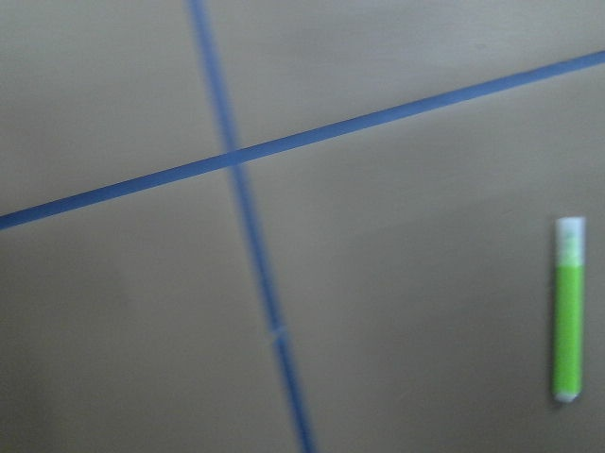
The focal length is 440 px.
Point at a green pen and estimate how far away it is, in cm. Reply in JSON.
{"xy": [570, 226], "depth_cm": 33.6}
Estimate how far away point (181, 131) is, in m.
0.329
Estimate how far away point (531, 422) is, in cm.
32.9
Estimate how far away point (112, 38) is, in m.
0.331
